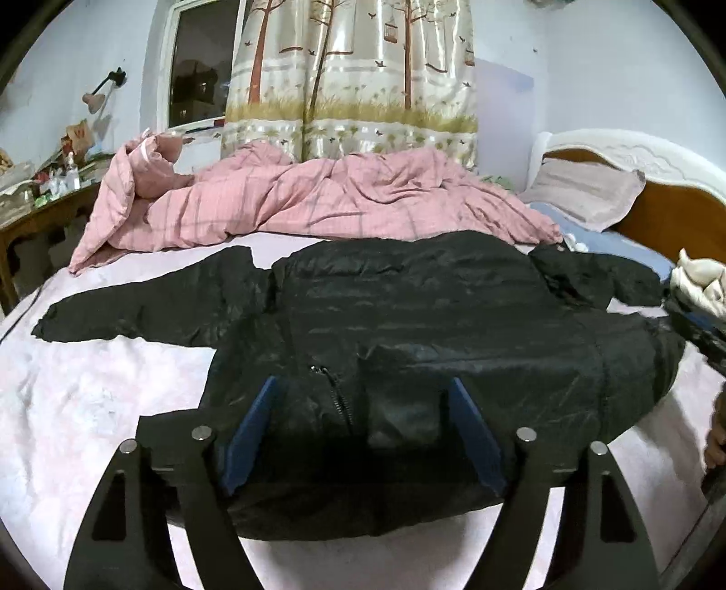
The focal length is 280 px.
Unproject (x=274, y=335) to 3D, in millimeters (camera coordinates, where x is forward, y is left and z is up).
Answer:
(297, 96, -36)

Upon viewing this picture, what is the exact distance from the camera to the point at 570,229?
2.259ft

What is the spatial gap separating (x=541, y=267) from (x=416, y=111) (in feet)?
3.423

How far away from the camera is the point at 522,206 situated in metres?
0.650

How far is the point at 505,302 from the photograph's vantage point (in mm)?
386

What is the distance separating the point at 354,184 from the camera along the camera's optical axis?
715 mm

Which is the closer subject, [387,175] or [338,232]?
[338,232]

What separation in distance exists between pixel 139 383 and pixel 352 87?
1.268m

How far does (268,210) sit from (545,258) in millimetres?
629

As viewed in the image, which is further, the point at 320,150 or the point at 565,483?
the point at 320,150

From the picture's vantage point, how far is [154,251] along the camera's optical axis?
53.5 cm

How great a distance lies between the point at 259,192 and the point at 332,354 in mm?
510

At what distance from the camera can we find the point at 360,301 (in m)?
0.375

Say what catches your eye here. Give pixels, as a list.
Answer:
- bed [91,386]

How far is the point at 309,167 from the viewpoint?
0.678m

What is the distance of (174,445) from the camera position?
0.063 metres

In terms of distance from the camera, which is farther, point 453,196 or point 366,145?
point 366,145

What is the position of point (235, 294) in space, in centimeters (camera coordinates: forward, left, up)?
(30.1, 14.7, 1.0)
